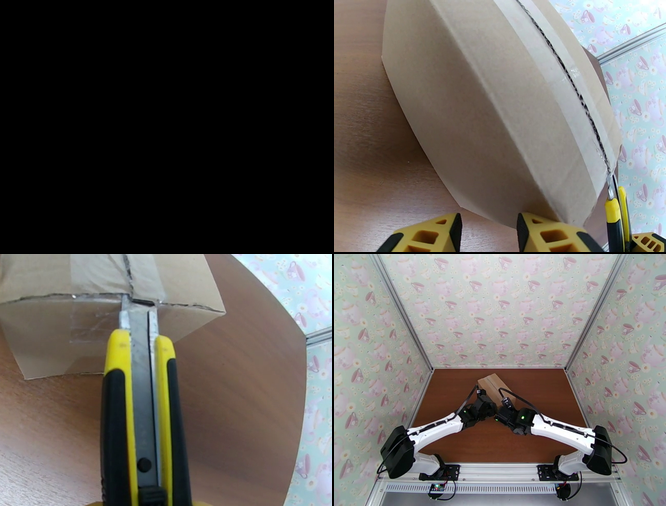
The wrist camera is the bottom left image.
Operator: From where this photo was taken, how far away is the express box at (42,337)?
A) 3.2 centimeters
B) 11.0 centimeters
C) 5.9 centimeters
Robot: B)
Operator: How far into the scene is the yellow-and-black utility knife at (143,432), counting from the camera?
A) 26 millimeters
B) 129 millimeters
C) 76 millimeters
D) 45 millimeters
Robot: C)
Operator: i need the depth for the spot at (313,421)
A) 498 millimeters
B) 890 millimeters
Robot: A)
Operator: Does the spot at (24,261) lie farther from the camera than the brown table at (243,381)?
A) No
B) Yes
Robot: A)
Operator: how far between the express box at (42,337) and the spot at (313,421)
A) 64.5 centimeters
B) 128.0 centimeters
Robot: A)
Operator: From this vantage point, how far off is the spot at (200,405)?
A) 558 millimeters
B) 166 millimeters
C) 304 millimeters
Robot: C)
